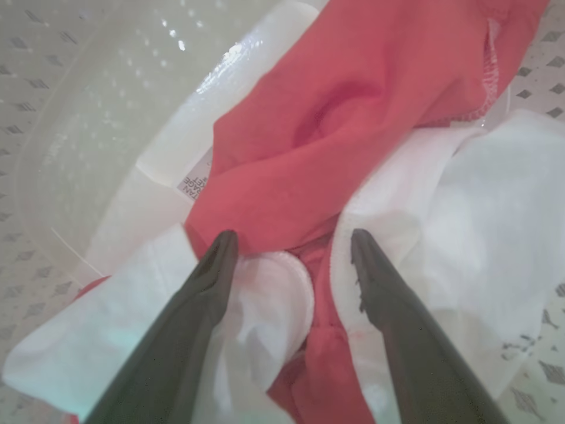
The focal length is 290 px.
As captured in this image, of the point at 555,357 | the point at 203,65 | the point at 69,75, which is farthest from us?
the point at 203,65

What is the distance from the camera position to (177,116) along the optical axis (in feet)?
0.513

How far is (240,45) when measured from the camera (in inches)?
5.89

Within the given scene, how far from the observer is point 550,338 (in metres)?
0.092

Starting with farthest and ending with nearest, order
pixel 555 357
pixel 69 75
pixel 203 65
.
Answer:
pixel 203 65
pixel 69 75
pixel 555 357

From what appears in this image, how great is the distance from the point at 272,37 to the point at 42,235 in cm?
16.0

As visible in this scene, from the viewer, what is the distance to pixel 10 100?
114 mm

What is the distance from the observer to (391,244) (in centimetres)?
10.1

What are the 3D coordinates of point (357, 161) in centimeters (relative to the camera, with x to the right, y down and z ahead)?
(2.6, -1.8, 9.9)

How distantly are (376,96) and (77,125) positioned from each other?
0.140m

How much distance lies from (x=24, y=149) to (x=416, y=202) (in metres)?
0.170

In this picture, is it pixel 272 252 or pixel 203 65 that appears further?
pixel 203 65

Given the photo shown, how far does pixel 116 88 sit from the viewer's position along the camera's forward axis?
0.142 metres

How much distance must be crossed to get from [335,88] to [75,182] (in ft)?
0.463

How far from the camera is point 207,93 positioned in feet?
0.509

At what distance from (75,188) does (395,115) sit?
0.161 meters

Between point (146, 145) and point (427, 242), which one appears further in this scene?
point (146, 145)

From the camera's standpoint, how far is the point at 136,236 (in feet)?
0.553

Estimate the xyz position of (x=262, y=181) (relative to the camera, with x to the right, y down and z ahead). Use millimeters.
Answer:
(-7, -11, 103)

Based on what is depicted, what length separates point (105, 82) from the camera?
5.43 inches

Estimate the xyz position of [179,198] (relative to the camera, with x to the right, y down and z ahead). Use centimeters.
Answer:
(-5.8, -0.8, 16.5)

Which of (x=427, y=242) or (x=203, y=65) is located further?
(x=203, y=65)

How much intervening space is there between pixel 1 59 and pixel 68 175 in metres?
0.063
